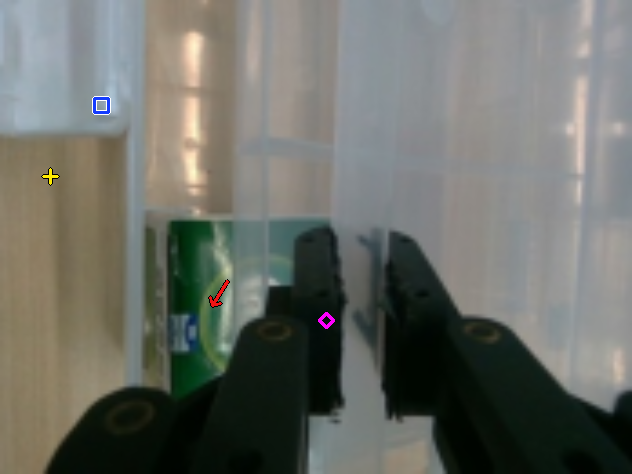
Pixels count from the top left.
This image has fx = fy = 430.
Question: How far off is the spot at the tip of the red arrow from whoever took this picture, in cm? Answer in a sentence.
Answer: The distance between the lens and the spot at the tip of the red arrow is 16.9 centimetres.

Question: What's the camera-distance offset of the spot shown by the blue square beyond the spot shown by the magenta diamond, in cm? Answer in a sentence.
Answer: The front-to-back separation from the spot shown by the magenta diamond back to the spot shown by the blue square is 5.1 centimetres.

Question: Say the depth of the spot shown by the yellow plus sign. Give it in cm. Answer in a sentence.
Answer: The spot shown by the yellow plus sign sits 20.7 centimetres from the camera.

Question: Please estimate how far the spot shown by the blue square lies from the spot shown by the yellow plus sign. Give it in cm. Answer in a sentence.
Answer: The distance of the spot shown by the blue square from the spot shown by the yellow plus sign is about 9.9 centimetres.

